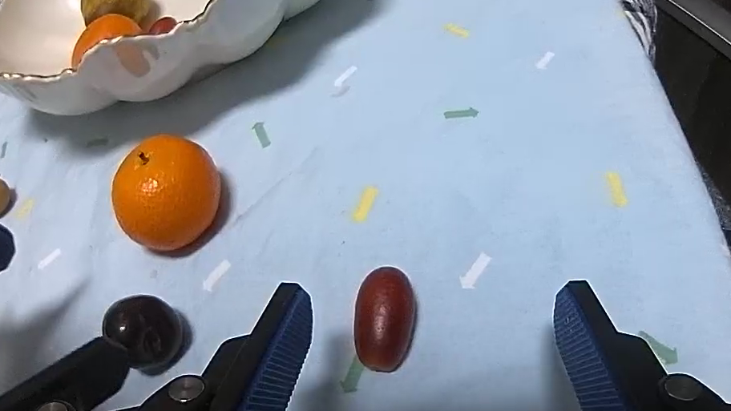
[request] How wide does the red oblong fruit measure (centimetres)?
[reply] 1.9 cm.
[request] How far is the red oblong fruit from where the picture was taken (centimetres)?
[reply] 14.1 cm.
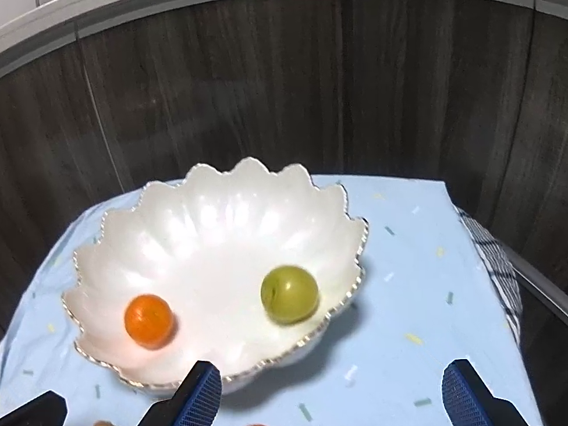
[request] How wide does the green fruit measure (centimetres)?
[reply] 4.7 cm.
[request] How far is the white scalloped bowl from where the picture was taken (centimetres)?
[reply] 39.0 cm.
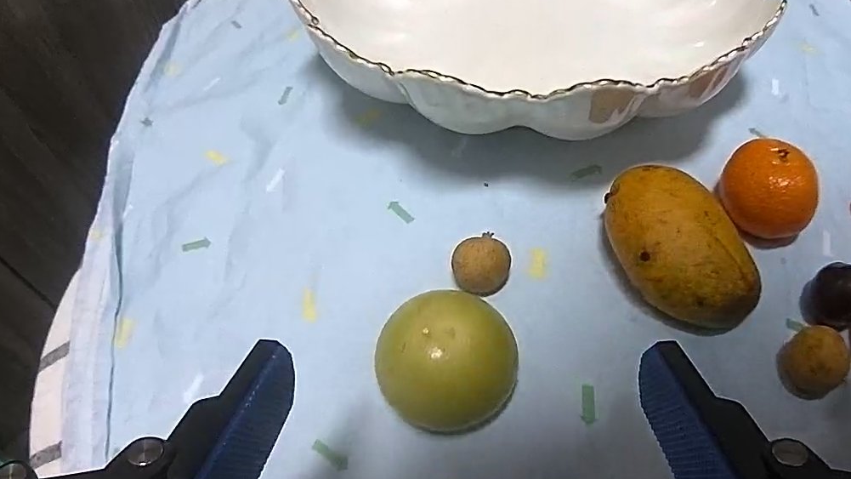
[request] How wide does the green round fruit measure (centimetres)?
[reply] 4.6 cm.
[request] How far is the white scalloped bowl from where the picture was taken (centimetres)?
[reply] 20.4 cm.
